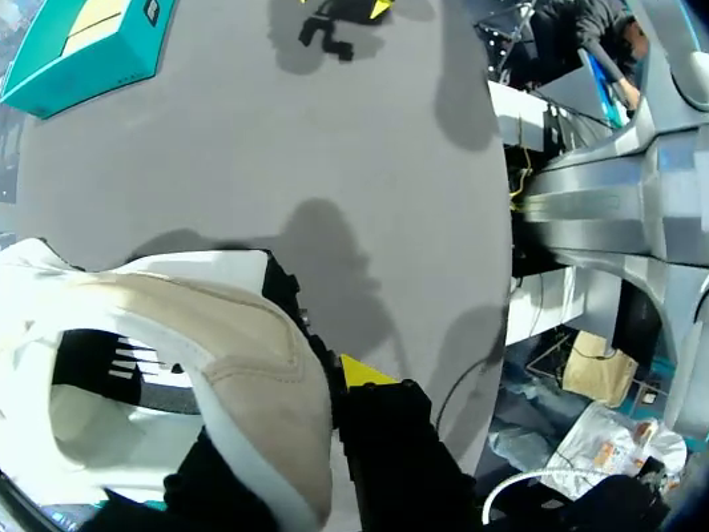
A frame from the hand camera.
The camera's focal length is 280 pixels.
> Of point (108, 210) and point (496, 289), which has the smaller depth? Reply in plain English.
Depth-wise, of point (108, 210) and point (496, 289), the nearer is point (108, 210).
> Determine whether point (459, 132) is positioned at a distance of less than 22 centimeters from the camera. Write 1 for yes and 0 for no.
0
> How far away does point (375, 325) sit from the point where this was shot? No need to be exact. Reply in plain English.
Measured from the camera, point (375, 325) is 42 centimeters away.
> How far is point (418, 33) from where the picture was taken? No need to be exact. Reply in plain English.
By my estimate, point (418, 33) is 38 centimeters from the camera.
